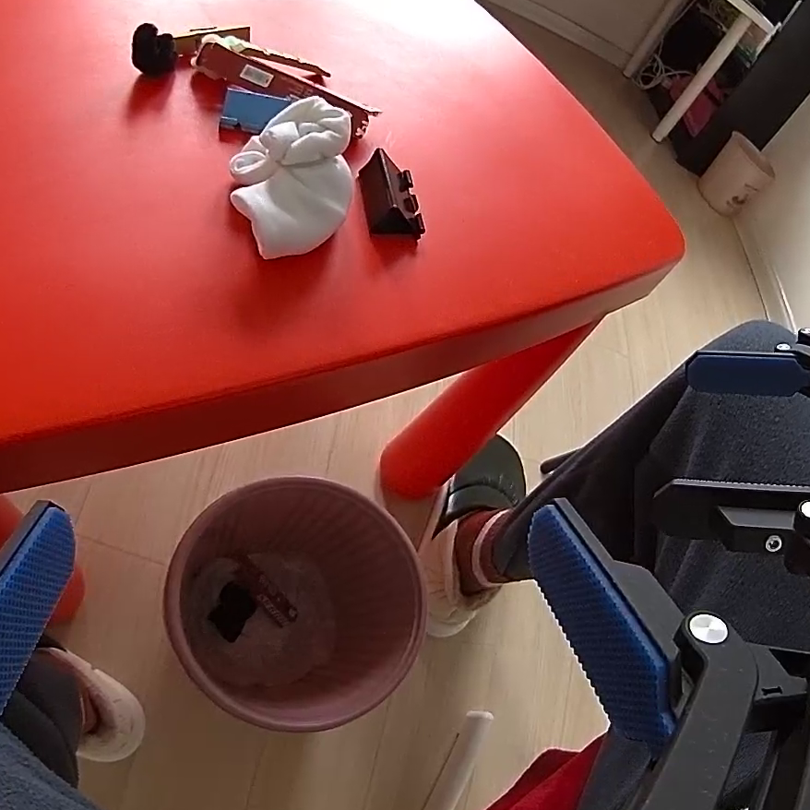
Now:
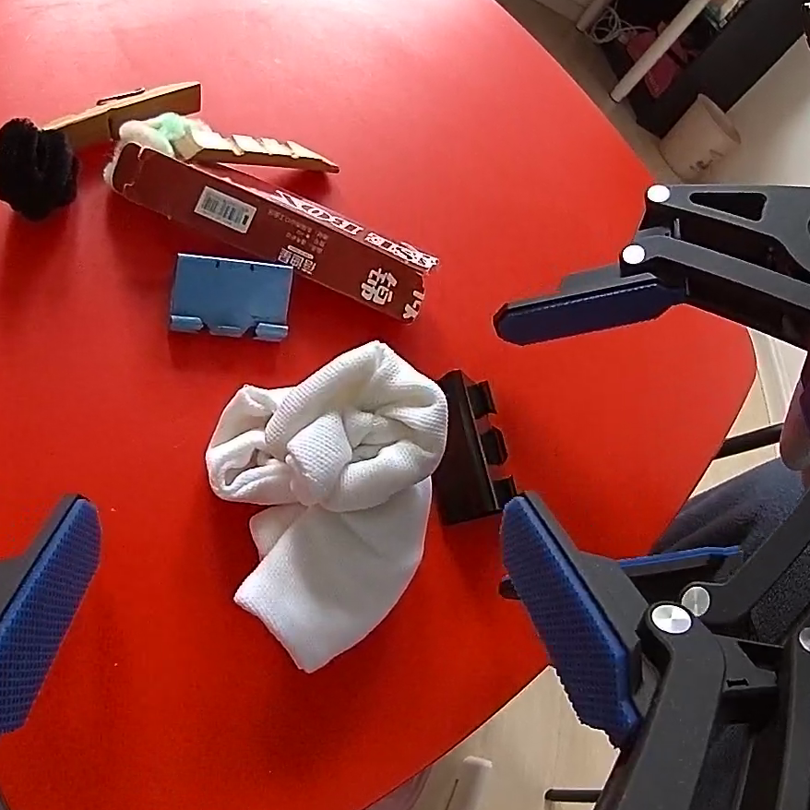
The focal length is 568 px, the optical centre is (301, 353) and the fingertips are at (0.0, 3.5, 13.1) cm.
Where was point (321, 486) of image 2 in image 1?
[281, 146]
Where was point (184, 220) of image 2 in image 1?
[233, 79]
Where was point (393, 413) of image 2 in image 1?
[322, 120]
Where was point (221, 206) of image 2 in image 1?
[254, 74]
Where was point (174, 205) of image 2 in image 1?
[228, 73]
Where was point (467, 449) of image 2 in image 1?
[385, 188]
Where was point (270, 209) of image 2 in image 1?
[281, 76]
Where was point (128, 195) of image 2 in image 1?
[203, 69]
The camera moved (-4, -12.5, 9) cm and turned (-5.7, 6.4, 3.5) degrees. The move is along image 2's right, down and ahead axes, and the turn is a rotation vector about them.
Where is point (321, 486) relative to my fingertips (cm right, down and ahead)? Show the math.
Match in image 1: (281, 146)
Lens distortion: small
Without the rotation = (281, 146) rotated by (5.7, -6.4, -3.5) degrees = (200, 80)
Disparity in y = 80 - 486 = -406 px
Pixels from centre = 80 - 353 = -273 px
Depth = (focal length * move down - pixels from centre * move ahead) / disparity = (568 * (-12.5) - (-273) * 9) / (-406) = (-7100 - (-2457)) / (-406) = -4643 / (-406) = 11.4 cm
Right of the camera = (x - centre x) * depth / focal length = (321 - 301) * 11.4 / 568 = 0.4 cm
Down from the camera = (y - centre y) * depth / focal length = (486 - 353) * 11.4 / 568 = 2.7 cm
From the fingertips = (right, down, depth) - fingertips = (0.4, 2.7, 11.4) - (0.0, 3.5, 13.1) = (0.4, -0.8, -1.7) cm
Between the fingers? maybe
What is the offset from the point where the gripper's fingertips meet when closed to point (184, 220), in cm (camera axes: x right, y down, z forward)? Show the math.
Match in image 1: (233, 79)
Lens distortion: too large to triangulate
Depth ≈ 15.6 cm
Right of the camera ≈ -3.3 cm
Down from the camera ≈ -3.8 cm
From the fingertips = (right, down, depth) - fingertips = (-3.3, -3.8, 15.6) - (0.0, 3.5, 13.1) = (-3.3, -7.3, 2.5) cm
Between the fingers? no
